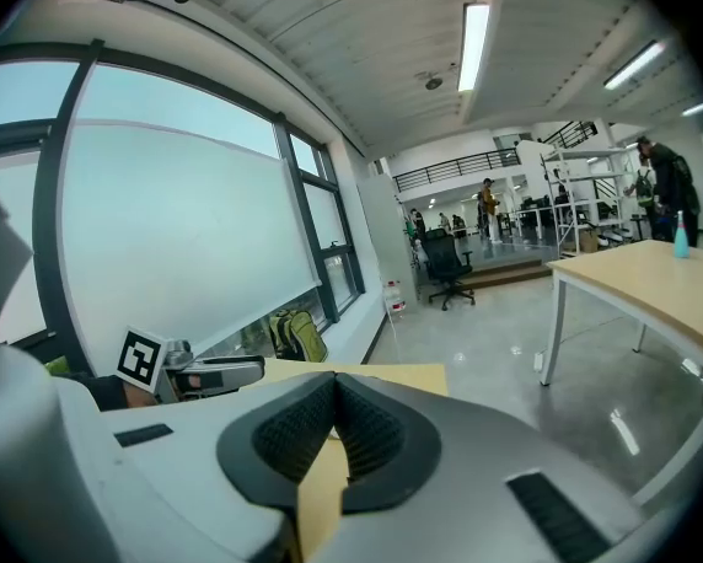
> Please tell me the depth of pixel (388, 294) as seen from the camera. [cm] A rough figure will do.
Estimated at 225 cm.
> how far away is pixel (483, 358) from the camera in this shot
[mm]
Pixel (483, 358) sits about 1235 mm away.
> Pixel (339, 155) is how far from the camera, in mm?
Its depth is about 2246 mm.
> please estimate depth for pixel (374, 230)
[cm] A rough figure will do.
I'd say 233 cm.
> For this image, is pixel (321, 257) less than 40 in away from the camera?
Nope
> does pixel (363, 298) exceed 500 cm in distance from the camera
Nope
